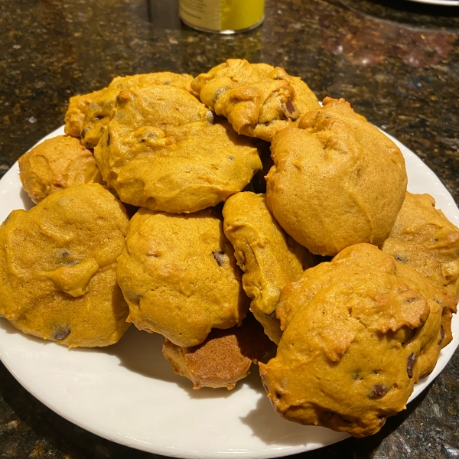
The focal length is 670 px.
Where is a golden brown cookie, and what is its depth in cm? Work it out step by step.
Position in the image: (356, 340)
Edge pixels: (288, 418), (415, 271)
Apparent span = √((415 - 288)² + (418 - 271)²) = 194 px
True span ≈ 7.3 cm
Distance = focal length × true span / apparent span = 670 × 7.3 / 194 = 25.2 cm
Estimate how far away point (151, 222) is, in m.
0.29
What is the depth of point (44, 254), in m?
0.29
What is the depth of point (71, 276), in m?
0.29
